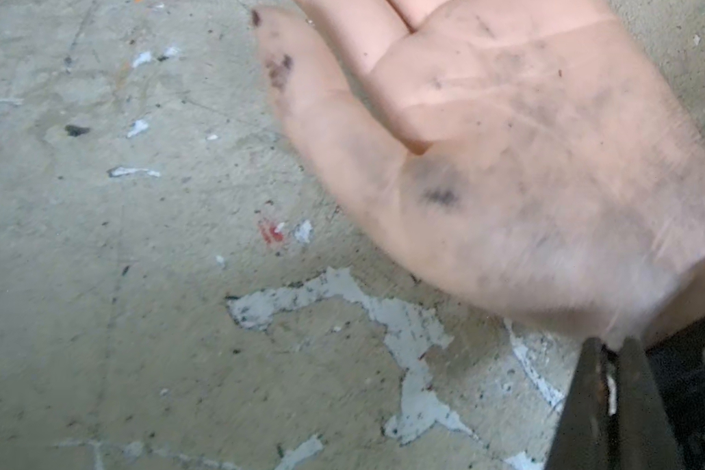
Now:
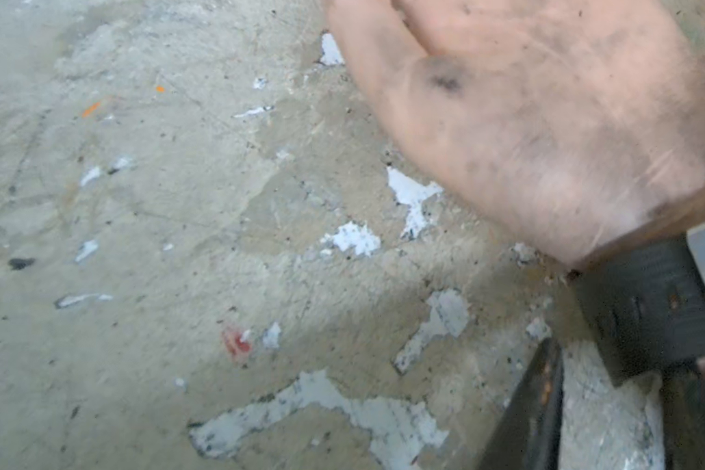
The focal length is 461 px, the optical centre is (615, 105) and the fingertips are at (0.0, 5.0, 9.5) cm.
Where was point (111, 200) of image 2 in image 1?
[161, 85]
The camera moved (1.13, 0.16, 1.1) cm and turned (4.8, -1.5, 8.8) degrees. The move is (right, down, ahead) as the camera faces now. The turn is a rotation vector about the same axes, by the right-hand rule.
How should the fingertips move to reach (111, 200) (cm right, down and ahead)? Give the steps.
In image 1: (161, 85)
Lens distortion: small
With the camera's turn undone = (161, 85) rotated by (-4.8, 1.5, -8.8) degrees = (187, 191)
Parallax in x = 187 - 111 = 76 px
Pixels from centre = 187 - 615 = -428 px
Depth = (focal length * move right - pixels from centre * move ahead) / parallax = (461 * 1.13 - (-428) * 1.1) / 76 = (520.93 - (-470.8)) / 76 = 991.73 / 76 = 13.0 cm
Right of the camera = (x - centre x) * depth / focal length = (111 - 615) * 13.0 / 461 = -14.2 cm
Down from the camera = (y - centre y) * depth / focal length = (200 - 105) * 13.0 / 461 = 2.7 cm
From the fingertips = (right, down, depth) - fingertips = (-14.2, 2.7, 13.0) - (0.0, 5.0, 9.5) = (-14.2, -2.3, 3.5) cm
If I closed now, would that point be between the fingertips? no
